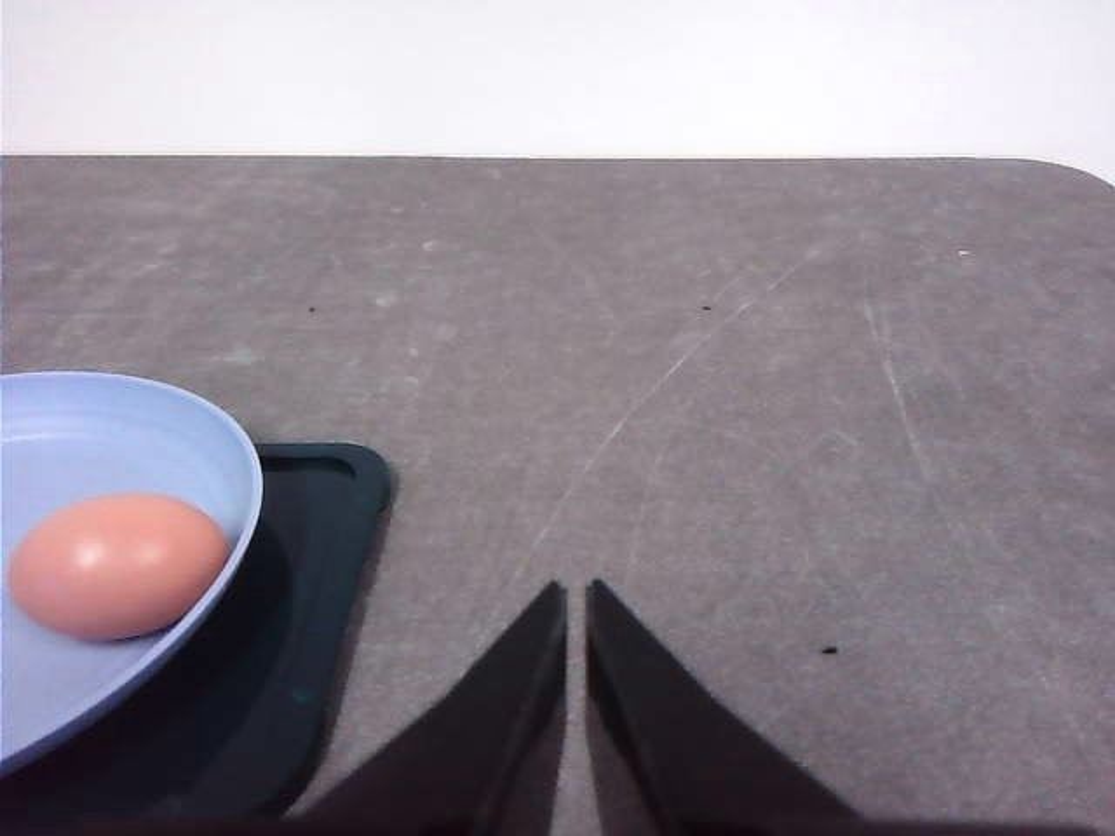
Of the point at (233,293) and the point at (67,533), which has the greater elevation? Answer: point at (67,533)
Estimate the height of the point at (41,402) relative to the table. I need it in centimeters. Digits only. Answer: 2.5
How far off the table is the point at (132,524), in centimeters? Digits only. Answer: 4.3
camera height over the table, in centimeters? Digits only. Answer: 21.0
